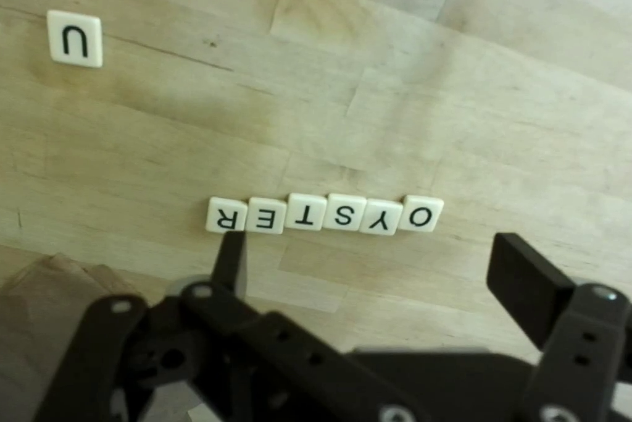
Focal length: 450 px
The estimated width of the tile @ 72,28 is 2.0 cm.
